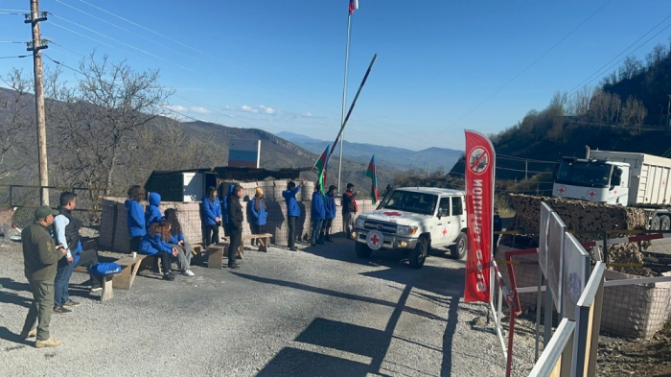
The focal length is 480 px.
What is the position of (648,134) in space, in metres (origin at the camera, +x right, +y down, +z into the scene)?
(39.25, -6.73, 59.78)

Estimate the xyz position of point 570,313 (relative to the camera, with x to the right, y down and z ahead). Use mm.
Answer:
(1533, 812, 3105)

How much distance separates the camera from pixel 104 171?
2050cm

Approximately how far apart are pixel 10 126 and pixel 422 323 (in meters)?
19.1

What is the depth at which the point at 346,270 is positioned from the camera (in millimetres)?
11039

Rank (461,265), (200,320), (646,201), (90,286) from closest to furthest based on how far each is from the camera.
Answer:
(200,320) → (90,286) → (461,265) → (646,201)

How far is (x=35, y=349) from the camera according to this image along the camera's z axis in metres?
5.63

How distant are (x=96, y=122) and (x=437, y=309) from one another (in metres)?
17.9

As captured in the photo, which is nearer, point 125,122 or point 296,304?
point 296,304

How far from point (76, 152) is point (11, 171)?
2.44 metres

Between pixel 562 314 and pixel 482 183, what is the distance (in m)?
4.13

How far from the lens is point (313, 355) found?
597 cm

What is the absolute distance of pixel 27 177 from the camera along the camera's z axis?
22.8 metres

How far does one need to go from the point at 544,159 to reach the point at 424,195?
189 feet

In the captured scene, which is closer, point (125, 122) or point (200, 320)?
point (200, 320)

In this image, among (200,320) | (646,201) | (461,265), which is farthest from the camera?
(646,201)

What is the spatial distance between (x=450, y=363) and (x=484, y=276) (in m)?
2.18

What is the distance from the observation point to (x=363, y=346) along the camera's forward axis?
6379 millimetres

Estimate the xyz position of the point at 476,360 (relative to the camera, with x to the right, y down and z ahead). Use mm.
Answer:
(1843, 2237, 6215)

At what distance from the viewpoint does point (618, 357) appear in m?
6.70

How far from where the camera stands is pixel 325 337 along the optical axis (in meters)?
6.62

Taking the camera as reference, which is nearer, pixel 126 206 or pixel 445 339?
pixel 445 339

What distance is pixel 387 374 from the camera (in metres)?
5.57
